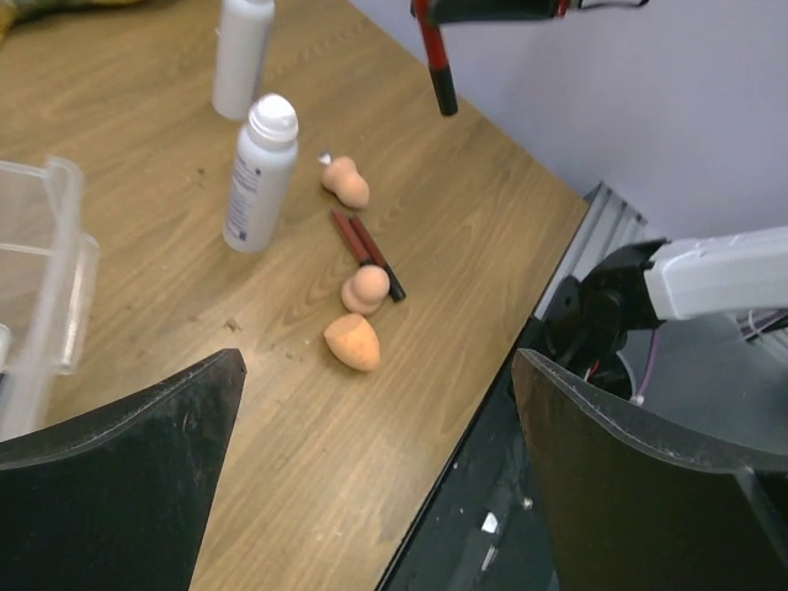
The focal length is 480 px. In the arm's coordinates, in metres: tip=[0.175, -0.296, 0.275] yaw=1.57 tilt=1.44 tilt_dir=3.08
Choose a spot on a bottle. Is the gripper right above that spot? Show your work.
Bottle: pixel (266, 156)
Going straight down, the gripper lands at: (254, 497)
Offset right in the image ~ -0.040 m (as if seen from straight overhead; perspective puts the point's pixel right of the landing spot)
Offset up in the image ~ 0.202 m
Image right, in the arm's axes = (cos(yaw), sin(yaw)) = (cos(1.57), sin(1.57)) = (0.001, 1.000)
Image up, in the arm's axes = (-sin(yaw), cos(yaw)) = (-1.000, 0.001)
Move = offset right * image right + offset up * image up = -0.040 * (0.001, 1.000) + 0.202 * (-1.000, 0.001) = (-0.202, -0.040) m
New position = tip + move = (0.175, -0.296) + (-0.202, -0.040) = (-0.027, -0.336) m
Length of the move = sqrt((-0.202)**2 + (-0.040)**2) = 0.206 m
Lined up (within 0.02 m)? 0.206 >= 0.02, so no
